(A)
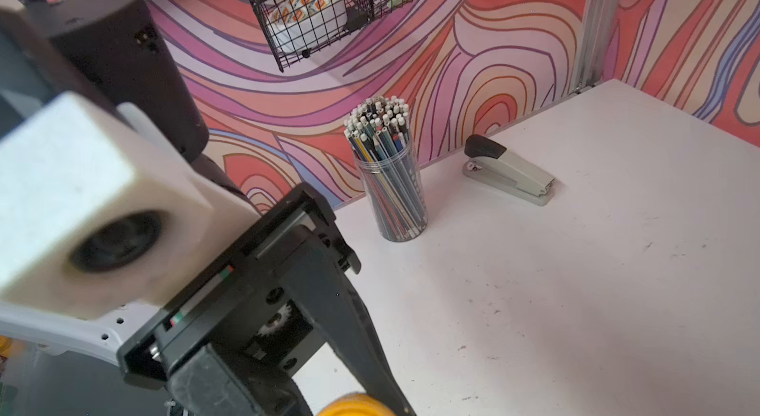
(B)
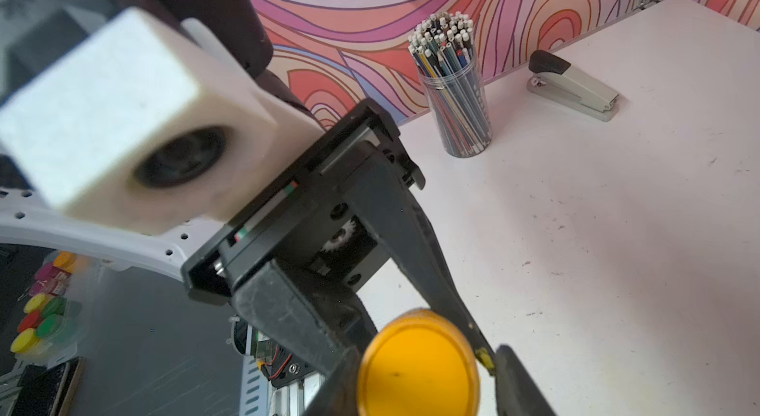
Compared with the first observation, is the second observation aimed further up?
no
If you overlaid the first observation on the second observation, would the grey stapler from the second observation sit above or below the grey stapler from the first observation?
above
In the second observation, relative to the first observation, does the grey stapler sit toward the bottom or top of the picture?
top
